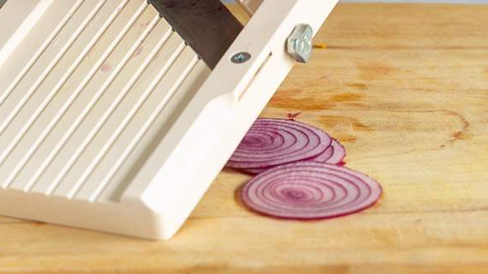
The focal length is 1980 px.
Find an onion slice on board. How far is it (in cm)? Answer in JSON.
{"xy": [309, 191], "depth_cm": 89.3}
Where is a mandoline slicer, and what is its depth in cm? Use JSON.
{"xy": [156, 53], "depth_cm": 91.6}
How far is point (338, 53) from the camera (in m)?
1.034
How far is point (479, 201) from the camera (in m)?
0.886
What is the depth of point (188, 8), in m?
0.940
